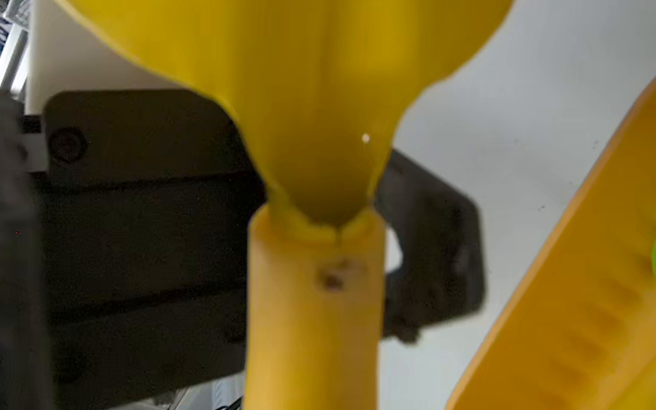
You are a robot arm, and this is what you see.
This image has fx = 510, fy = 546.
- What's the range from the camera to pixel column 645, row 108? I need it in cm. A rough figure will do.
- 22 cm
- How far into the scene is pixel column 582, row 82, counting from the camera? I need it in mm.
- 347 mm
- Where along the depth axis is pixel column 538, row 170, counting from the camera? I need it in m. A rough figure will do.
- 0.35 m
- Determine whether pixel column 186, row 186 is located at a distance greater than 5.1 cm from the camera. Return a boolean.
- true
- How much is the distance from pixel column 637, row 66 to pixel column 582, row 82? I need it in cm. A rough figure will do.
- 3 cm
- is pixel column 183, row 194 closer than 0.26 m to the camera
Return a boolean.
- true
